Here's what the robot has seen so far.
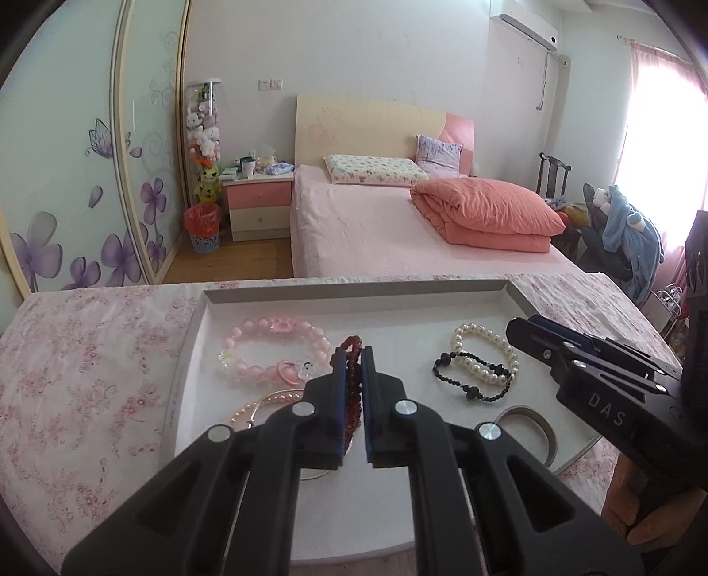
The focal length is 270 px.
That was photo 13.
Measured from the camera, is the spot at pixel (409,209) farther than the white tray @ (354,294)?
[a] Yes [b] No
[a] Yes
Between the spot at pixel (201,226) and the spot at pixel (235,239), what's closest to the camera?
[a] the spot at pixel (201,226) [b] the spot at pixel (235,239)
[a] the spot at pixel (201,226)
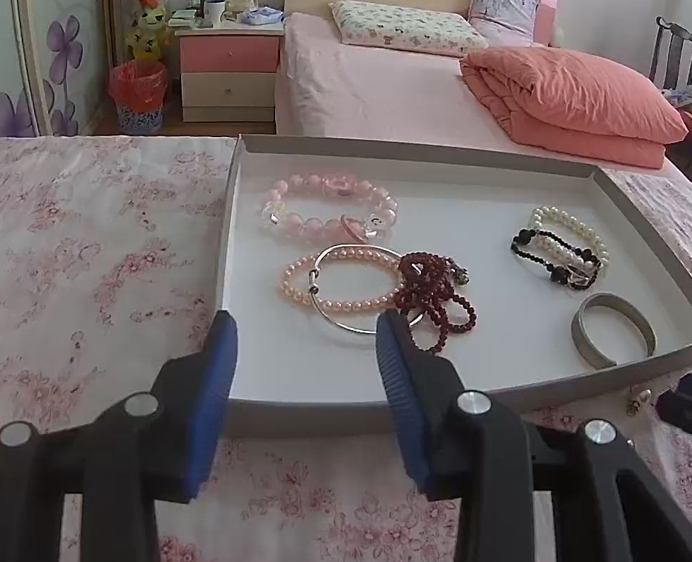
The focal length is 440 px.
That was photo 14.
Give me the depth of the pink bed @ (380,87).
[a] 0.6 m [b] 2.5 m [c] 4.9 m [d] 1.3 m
[d] 1.3 m
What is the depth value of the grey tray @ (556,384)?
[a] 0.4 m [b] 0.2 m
[b] 0.2 m
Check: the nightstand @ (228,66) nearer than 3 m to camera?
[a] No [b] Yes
[b] Yes
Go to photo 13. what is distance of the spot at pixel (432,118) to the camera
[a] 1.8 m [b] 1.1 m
[a] 1.8 m
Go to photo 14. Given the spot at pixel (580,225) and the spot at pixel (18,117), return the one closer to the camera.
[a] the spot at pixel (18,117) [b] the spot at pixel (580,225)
[b] the spot at pixel (580,225)
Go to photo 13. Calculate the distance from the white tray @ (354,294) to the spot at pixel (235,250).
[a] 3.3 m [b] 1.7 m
[b] 1.7 m
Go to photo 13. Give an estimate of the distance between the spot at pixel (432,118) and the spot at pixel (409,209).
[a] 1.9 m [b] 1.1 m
[b] 1.1 m
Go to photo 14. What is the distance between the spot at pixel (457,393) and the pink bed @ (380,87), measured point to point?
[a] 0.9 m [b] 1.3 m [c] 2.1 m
[b] 1.3 m
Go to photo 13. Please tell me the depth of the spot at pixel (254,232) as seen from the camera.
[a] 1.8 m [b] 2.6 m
[a] 1.8 m
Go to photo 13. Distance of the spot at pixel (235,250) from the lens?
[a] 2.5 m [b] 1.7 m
[b] 1.7 m
